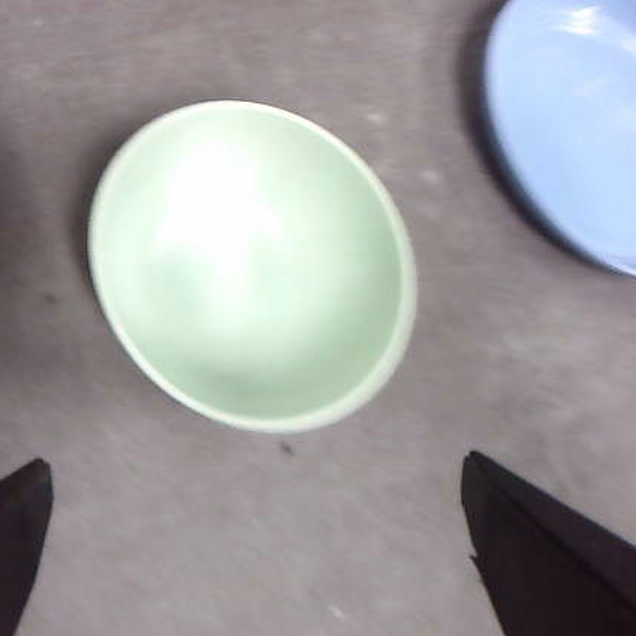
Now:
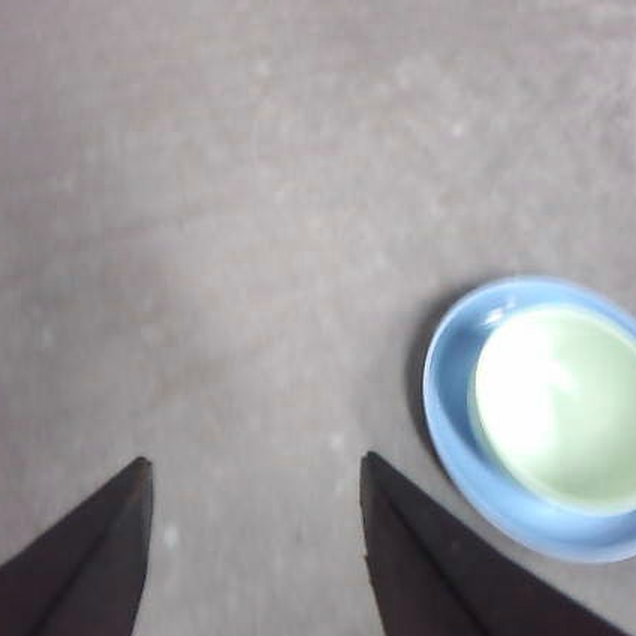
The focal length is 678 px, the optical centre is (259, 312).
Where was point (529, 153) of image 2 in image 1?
out of view
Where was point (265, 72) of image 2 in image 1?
out of view
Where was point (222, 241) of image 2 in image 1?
out of view
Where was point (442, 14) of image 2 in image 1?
out of view
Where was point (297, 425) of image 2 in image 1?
[340, 88]
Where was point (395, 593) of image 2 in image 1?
on the gripper
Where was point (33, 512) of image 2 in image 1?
[7, 111]
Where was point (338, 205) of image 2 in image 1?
out of view
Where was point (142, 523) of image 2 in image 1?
on the gripper
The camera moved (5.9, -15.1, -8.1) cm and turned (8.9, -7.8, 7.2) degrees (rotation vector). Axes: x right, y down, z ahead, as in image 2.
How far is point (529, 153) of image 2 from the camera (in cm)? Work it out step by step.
Same point in image 1: out of view, so can't triangulate
Estimated depth ≈ 60.6 cm
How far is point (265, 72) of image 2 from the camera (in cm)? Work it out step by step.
Same point in image 1: out of view, so can't triangulate
Estimated depth ≈ 59.5 cm
